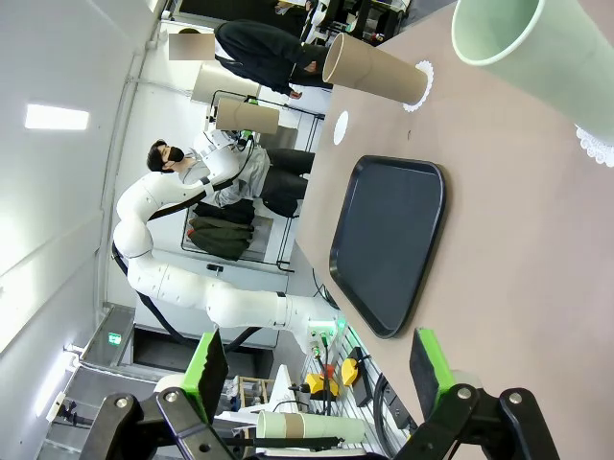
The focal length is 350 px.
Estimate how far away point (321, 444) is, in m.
0.68
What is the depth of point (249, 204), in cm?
418.0
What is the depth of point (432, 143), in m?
0.48
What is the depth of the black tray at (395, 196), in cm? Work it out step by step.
True size ≈ 26.4 cm
Edge pixels: (362, 317), (406, 160)
Size in the image = √((406 - 362)² + (317 - 160)²) = 163 px
Distance = focal length × true size / size in the image = 350 × 26.4 / 163 = 56.7 cm
